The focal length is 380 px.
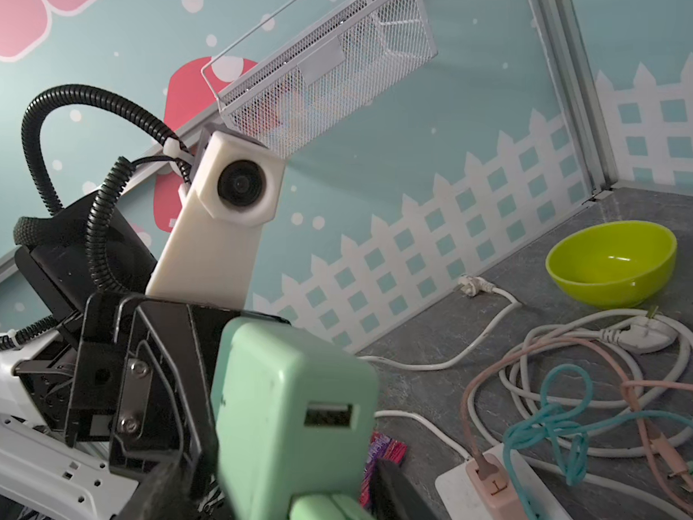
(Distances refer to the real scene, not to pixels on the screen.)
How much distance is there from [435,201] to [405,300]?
0.559ft

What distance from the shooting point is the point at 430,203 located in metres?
0.686

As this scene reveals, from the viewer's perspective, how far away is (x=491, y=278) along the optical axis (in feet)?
2.104

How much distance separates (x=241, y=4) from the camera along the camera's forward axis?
527 millimetres

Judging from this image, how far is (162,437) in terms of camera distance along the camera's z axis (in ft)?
0.442

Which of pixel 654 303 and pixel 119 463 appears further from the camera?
pixel 654 303

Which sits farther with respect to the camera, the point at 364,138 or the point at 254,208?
the point at 364,138

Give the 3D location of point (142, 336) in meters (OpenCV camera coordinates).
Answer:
(-0.083, 0.029, 0.141)

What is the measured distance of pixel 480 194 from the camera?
0.708 m

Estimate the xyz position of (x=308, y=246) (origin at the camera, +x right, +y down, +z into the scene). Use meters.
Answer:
(-0.069, -0.020, 0.644)

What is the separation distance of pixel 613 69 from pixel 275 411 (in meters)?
0.738

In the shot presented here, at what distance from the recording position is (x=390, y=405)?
20.31 inches

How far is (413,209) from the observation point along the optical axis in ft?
2.231

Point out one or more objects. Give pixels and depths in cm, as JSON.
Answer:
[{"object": "USB port", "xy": [327, 415], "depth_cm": 7.6}]

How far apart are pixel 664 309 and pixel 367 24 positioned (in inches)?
16.65

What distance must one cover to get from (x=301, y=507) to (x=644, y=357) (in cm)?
46.8

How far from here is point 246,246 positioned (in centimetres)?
17.8

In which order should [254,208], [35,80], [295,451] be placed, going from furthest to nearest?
1. [35,80]
2. [254,208]
3. [295,451]
